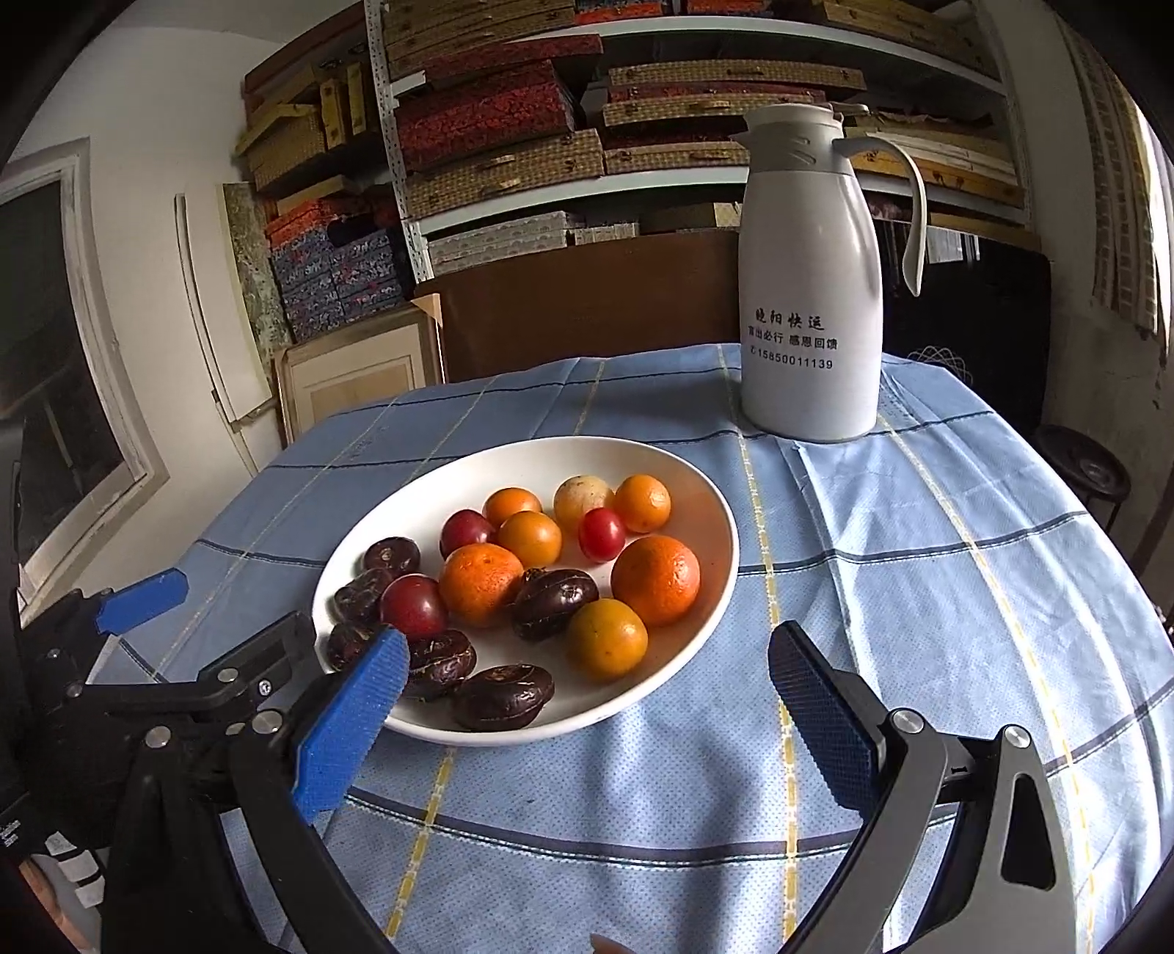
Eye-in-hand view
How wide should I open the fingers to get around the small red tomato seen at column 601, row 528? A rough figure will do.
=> About 1 inch
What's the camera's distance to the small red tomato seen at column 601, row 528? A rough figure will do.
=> About 10 inches
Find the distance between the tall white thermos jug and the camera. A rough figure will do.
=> About 11 inches
